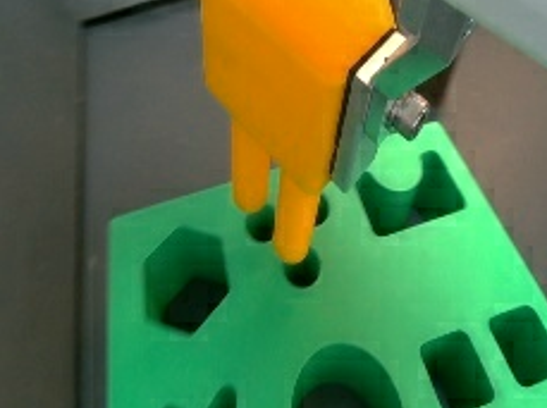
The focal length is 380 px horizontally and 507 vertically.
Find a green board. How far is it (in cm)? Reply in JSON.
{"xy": [409, 294], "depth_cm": 20.3}
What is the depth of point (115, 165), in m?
0.327
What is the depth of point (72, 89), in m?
0.360
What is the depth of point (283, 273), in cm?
21.4
